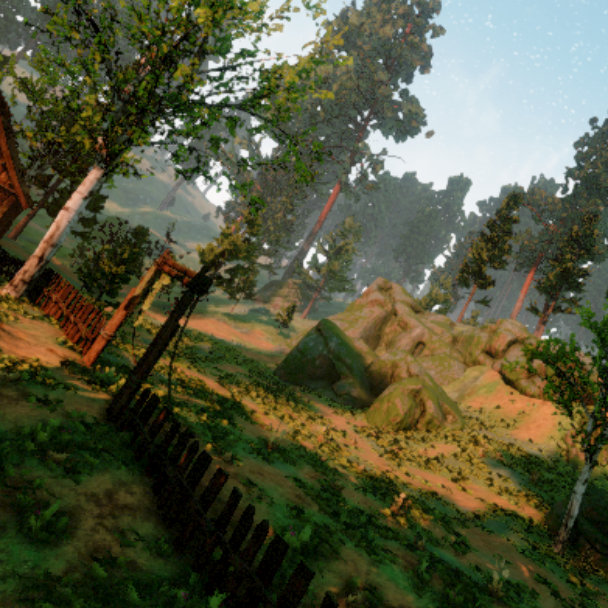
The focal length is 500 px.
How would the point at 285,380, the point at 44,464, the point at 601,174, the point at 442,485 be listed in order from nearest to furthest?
the point at 44,464 < the point at 442,485 < the point at 285,380 < the point at 601,174

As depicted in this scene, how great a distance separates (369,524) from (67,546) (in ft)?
25.7

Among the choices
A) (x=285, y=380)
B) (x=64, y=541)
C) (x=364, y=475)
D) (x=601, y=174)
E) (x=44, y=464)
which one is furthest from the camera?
(x=601, y=174)

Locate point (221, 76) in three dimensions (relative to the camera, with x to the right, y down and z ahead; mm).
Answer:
(-3452, -9978, 21501)

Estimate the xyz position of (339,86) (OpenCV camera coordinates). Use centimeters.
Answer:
(581, -3380, 7357)

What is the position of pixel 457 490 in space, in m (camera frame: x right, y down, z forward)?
(7.06, 8.23, 22.49)

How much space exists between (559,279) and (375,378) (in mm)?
26374

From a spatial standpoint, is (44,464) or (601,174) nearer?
(44,464)

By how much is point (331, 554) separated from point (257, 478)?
9.36 feet

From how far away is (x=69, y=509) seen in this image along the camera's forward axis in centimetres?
898

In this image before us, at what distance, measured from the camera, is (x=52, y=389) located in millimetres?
12161

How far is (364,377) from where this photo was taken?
35241 mm

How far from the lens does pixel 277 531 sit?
1106 cm

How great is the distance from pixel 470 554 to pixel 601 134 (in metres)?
70.2

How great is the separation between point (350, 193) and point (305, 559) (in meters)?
71.5

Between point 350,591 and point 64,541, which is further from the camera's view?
point 350,591

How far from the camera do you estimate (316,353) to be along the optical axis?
35712mm

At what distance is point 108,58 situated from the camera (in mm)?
19420

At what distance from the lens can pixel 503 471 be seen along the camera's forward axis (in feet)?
84.3

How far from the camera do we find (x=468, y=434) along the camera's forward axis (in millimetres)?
30902

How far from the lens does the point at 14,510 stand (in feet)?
28.0

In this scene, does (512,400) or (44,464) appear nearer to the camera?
(44,464)

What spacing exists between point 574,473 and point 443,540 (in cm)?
1837
